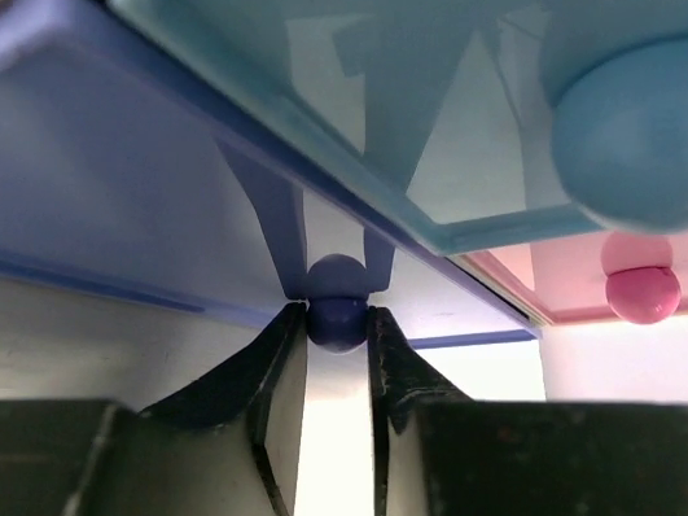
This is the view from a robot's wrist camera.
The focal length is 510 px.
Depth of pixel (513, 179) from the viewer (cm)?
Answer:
That's 7.1 centimeters.
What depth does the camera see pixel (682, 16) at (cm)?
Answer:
The camera is 4.4 centimeters from pixel (682, 16).
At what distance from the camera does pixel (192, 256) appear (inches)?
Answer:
Pixel (192, 256) sits about 3.9 inches away.
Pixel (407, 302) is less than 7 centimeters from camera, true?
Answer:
No
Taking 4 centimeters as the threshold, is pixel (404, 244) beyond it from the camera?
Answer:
Yes
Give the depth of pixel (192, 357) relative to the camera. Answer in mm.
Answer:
The depth is 149 millimeters.
